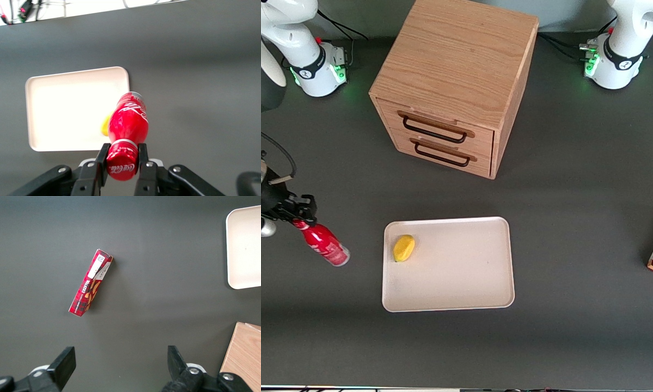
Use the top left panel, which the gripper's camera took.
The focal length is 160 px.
1. Between the tray at pixel x=65, y=106 and the bottle at pixel x=128, y=123, which is nearer the lens?
A. the tray B. the bottle
B.
2. The bottle at pixel x=128, y=123 width?
A. 20 mm B. 10 mm C. 40 mm D. 5 mm
C.
